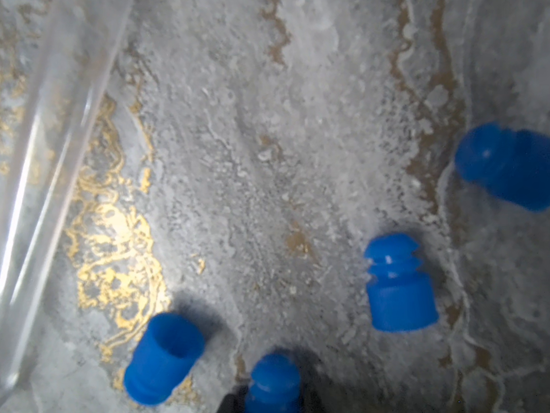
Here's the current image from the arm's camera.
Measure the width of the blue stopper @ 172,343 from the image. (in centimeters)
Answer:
1.4 centimeters
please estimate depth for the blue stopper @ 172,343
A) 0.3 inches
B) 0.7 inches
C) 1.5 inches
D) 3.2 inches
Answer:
D
